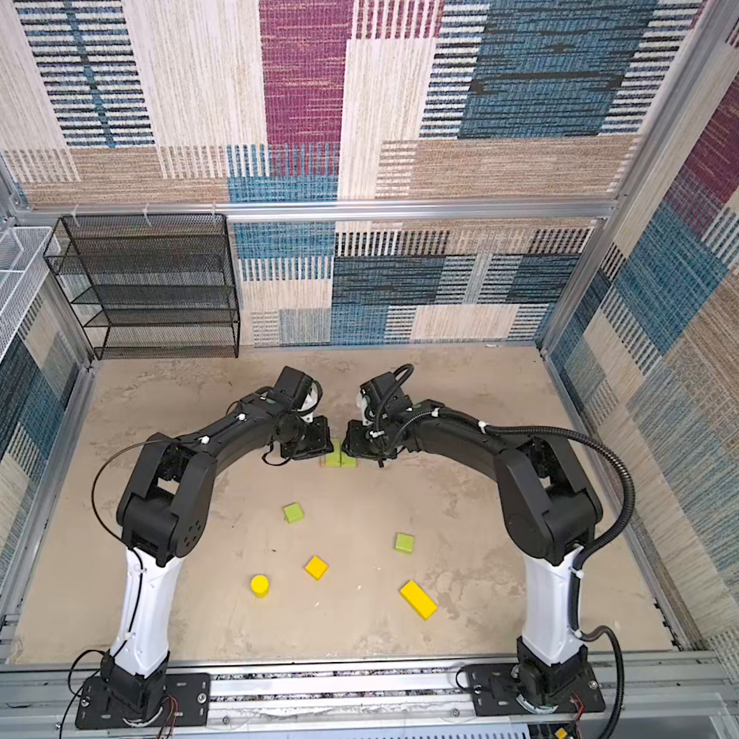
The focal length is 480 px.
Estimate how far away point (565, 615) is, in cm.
60.6
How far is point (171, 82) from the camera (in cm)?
78.8
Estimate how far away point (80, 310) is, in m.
1.16
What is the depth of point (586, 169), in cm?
91.7
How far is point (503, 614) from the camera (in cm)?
82.8
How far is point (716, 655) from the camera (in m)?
0.79
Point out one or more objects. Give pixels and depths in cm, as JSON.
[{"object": "aluminium front rail", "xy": [682, 710], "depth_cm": 73.9}, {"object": "yellow cylinder block", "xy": [261, 586], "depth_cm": 83.2}, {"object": "long yellow block", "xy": [412, 592], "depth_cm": 84.6}, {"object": "black wire shelf rack", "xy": [140, 288], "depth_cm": 112.6}, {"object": "small yellow square block", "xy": [316, 567], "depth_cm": 87.2}]
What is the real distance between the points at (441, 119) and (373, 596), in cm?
84.5
